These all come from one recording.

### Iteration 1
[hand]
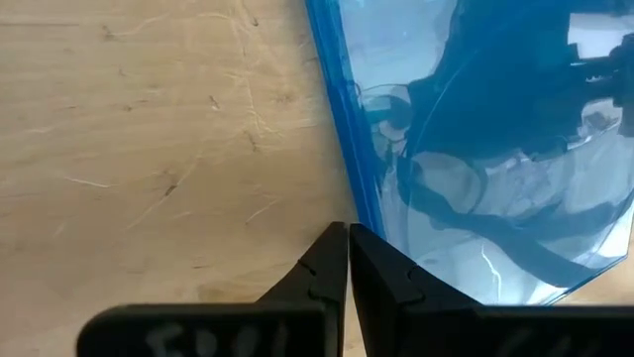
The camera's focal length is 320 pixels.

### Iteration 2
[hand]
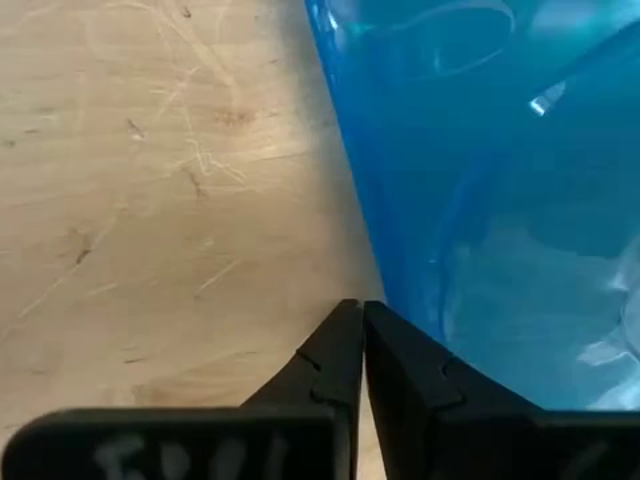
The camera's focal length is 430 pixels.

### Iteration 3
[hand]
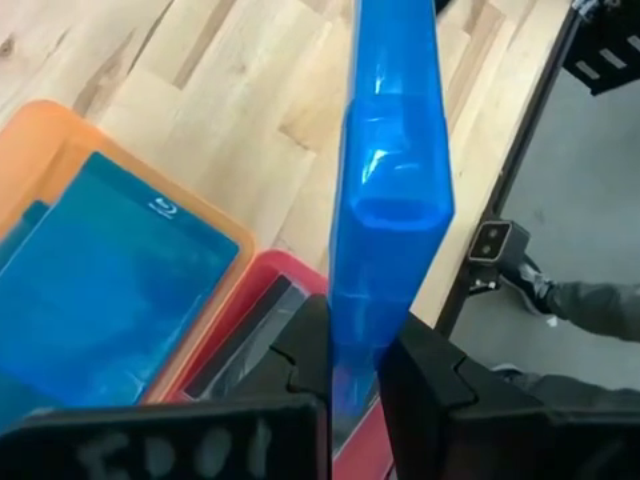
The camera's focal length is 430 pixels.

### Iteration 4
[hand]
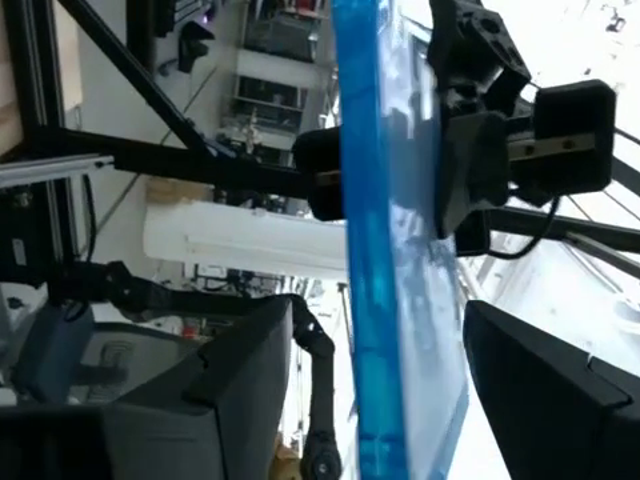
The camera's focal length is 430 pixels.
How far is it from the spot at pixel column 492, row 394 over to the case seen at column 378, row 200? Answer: About 2.3 inches.
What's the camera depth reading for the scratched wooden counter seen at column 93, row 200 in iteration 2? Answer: About 3.2 inches.
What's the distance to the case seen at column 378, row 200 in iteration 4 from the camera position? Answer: About 4.8 inches.
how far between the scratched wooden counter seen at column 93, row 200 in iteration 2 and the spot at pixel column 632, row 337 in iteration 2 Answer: About 6.6 inches.
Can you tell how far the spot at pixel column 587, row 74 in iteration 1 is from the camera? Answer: About 4.9 inches.
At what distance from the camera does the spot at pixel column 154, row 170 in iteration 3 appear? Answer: About 14.4 inches.
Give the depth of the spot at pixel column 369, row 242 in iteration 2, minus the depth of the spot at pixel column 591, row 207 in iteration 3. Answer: -58.2 inches.
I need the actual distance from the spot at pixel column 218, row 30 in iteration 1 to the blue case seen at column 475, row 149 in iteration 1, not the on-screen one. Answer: About 3.7 inches.
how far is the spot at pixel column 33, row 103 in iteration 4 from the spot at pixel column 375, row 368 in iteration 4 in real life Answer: About 23.6 inches.
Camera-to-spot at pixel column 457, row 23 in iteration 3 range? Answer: About 18.0 inches.
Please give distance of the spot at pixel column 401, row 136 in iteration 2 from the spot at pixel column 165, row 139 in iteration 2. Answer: About 2.0 inches.
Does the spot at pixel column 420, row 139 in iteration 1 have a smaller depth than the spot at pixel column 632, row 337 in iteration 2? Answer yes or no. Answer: Yes.
